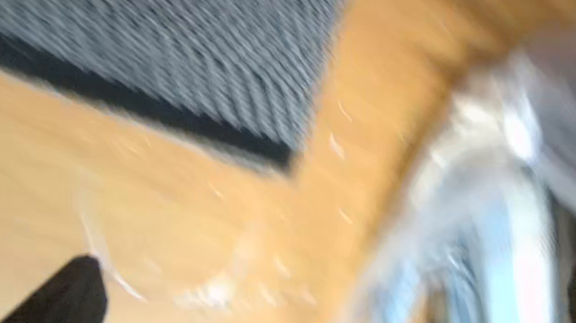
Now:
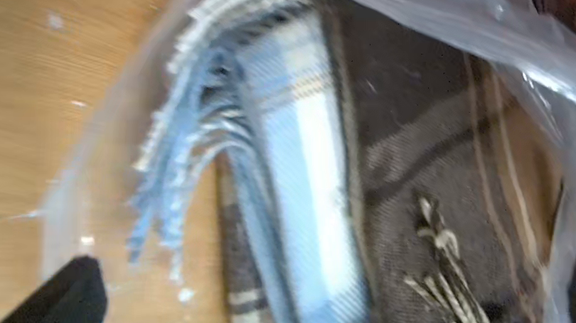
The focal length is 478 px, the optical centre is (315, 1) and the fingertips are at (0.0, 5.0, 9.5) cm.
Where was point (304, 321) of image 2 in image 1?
out of view
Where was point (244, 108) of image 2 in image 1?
[470, 254]
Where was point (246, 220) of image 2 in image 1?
out of view
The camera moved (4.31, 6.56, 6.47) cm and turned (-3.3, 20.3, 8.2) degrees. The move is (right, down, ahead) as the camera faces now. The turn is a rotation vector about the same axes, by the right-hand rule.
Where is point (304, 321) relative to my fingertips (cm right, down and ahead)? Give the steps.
Same point in image 1: out of view, so can't triangulate
Depth ≈ 23.6 cm
Right of the camera ≈ -0.6 cm
Down from the camera ≈ 14.8 cm
From the fingertips = (right, down, depth) − fingertips = (-0.6, 14.8, 23.6) − (0.0, 5.0, 9.5) = (-0.6, 9.8, 14.1) cm
Would the fingertips close on that exact spot? no
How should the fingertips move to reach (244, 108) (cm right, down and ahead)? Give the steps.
Same point in image 1: (470, 254)
Lens distortion: small, but non-square pixels can throw off triangulation
Depth ≈ 25.2 cm
Right of the camera ≈ -3.8 cm
Down from the camera ≈ 5.3 cm
From the fingertips = (right, down, depth) − fingertips = (-3.8, 5.3, 25.2) − (0.0, 5.0, 9.5) = (-3.8, 0.3, 15.7) cm
Would the fingertips close on that exact spot? no
